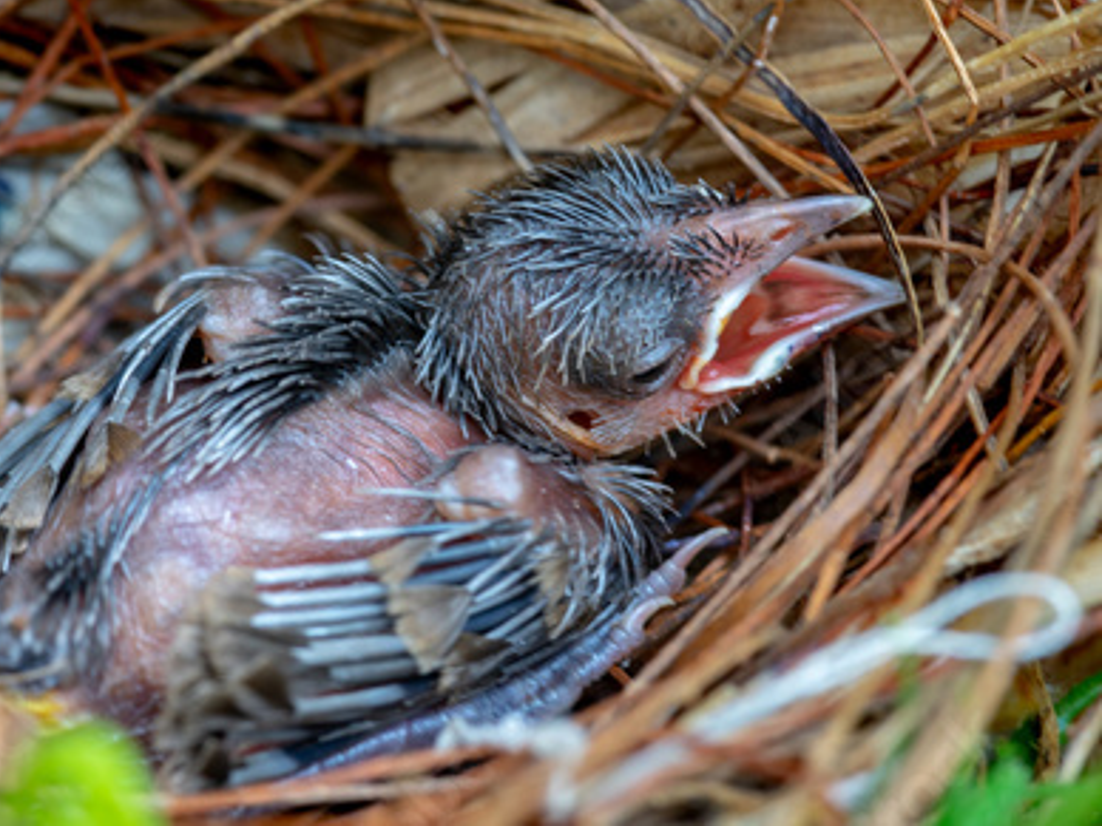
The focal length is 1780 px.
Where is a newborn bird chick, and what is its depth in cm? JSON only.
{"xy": [373, 475], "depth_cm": 13.4}
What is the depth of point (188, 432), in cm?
13.2
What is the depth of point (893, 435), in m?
0.13
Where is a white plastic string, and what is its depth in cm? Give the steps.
Location: (847, 671)
Edge pixels: (546, 796), (1069, 586)
Apparent size = √((1069 − 546)² + (796 − 586)²) = 564 px
Real size ≈ 3.3 cm
Distance from the camera = focal length × real size / apparent size = 1780 × 3.3 / 564 = 10.4 cm
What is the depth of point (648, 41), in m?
0.15
